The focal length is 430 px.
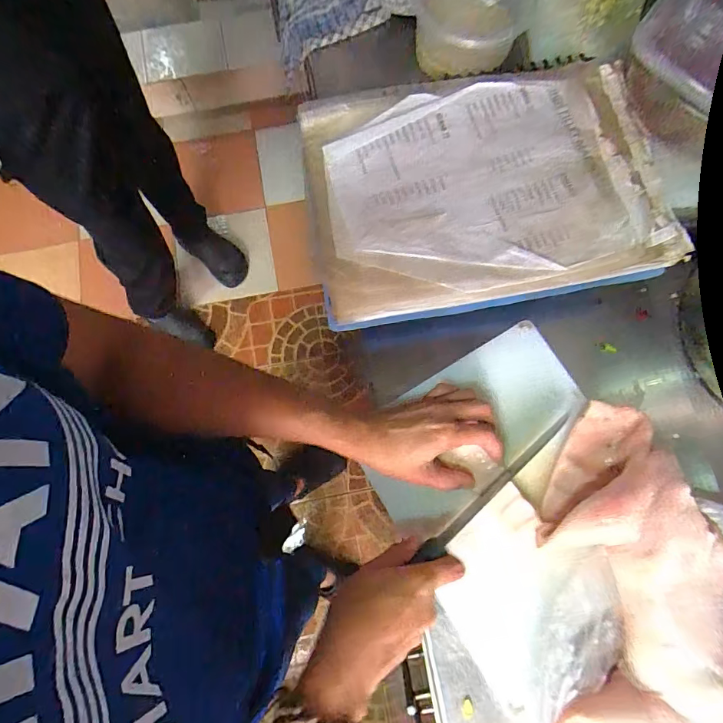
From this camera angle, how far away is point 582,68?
425 millimetres

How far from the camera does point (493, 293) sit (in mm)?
385

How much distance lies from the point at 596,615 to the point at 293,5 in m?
0.683

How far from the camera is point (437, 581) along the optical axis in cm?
32.3

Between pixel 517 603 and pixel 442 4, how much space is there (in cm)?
56.7

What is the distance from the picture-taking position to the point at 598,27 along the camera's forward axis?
1.511 feet

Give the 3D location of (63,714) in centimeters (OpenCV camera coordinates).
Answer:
(-10.2, 12.0, 14.8)

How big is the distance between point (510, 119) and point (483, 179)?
6.9 centimetres

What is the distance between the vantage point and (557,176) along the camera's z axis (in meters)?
0.405

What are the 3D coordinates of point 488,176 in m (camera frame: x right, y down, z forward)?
(0.121, -0.176, 0.411)

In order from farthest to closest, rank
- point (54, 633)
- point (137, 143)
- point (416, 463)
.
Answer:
point (137, 143)
point (416, 463)
point (54, 633)

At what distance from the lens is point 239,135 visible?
4.463 ft

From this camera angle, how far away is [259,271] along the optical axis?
1.340 metres

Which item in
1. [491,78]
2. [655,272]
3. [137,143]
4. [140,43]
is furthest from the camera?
[140,43]

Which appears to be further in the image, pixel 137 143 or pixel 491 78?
pixel 137 143

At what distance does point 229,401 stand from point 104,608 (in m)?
0.165

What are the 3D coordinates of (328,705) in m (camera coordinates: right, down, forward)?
(-0.019, 0.205, 0.258)

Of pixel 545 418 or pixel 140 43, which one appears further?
pixel 140 43

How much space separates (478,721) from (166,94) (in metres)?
1.688

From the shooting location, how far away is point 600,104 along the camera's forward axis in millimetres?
413

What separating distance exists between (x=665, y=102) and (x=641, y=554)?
386 mm

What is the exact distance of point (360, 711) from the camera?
26.8 cm
